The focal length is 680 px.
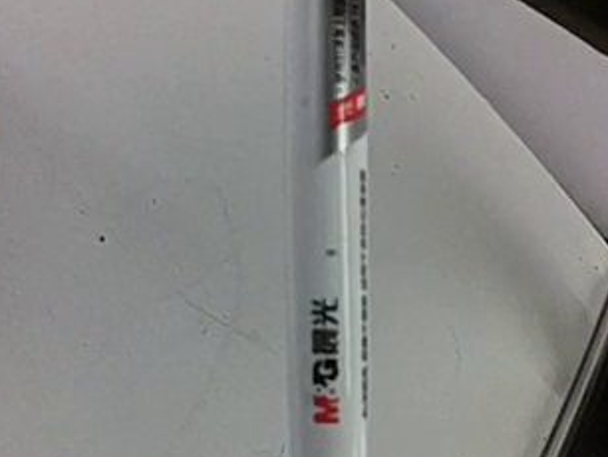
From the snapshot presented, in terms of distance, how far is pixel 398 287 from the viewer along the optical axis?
432 millimetres

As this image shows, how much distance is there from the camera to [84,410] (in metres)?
0.299

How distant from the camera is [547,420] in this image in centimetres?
44.5

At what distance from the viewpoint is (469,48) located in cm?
59.8

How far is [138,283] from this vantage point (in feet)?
1.124

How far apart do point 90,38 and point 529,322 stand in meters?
0.364

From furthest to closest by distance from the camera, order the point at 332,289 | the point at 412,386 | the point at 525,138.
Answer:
the point at 525,138 → the point at 412,386 → the point at 332,289

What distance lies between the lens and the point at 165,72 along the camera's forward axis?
0.417 metres

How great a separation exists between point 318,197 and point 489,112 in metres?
0.545

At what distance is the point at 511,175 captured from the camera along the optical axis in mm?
552

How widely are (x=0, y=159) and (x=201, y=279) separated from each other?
0.127 m

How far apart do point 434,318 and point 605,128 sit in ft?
0.910

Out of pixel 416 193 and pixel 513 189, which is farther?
pixel 513 189

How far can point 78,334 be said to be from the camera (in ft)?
1.032

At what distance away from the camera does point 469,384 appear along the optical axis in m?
0.423

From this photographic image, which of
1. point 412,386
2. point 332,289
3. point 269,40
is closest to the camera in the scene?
point 332,289

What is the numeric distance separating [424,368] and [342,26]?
365mm

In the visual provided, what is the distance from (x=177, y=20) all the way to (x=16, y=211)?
0.609ft

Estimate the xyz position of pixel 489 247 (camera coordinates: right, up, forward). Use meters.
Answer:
(0.139, -0.013, 0.495)

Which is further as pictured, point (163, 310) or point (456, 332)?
point (456, 332)

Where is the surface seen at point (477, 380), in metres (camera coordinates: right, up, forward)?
(0.115, -0.100, 0.429)

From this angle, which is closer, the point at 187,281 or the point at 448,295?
the point at 187,281

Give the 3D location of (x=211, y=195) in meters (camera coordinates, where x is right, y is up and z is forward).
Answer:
(-0.054, 0.019, 0.391)
